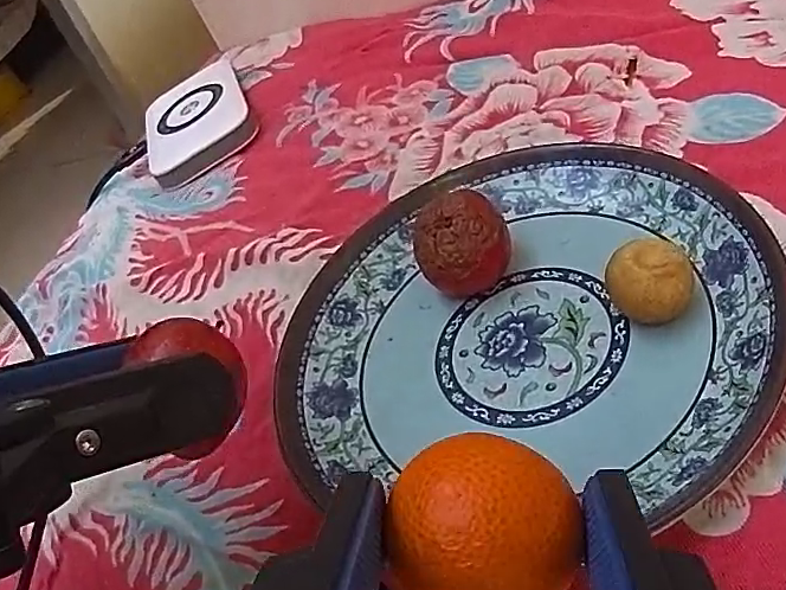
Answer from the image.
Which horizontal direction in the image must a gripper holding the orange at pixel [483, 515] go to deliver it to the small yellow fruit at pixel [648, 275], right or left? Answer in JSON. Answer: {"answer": "right"}
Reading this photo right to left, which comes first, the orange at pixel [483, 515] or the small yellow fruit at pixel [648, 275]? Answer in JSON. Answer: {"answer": "the small yellow fruit"}
